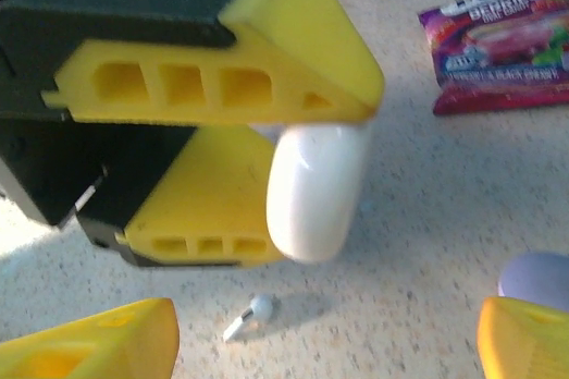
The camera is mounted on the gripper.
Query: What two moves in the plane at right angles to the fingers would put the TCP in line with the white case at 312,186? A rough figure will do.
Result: left by 0 centimetres, up by 3 centimetres
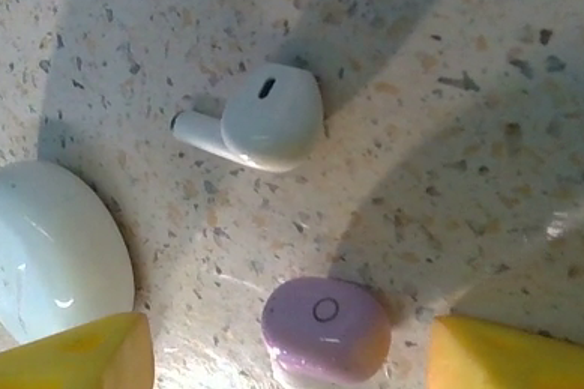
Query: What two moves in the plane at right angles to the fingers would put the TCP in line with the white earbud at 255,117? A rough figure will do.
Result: left by 1 centimetre, up by 3 centimetres
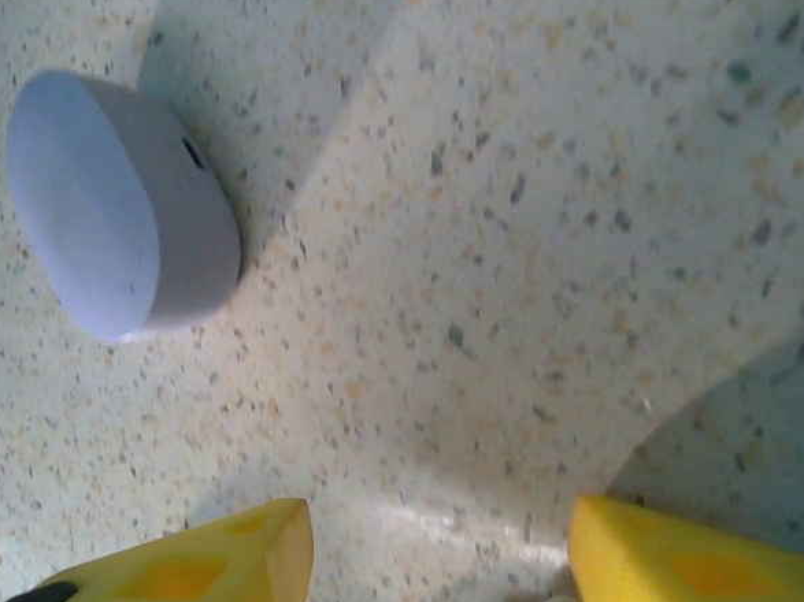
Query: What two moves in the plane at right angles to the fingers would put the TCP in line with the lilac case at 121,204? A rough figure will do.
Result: left by 6 centimetres, up by 5 centimetres
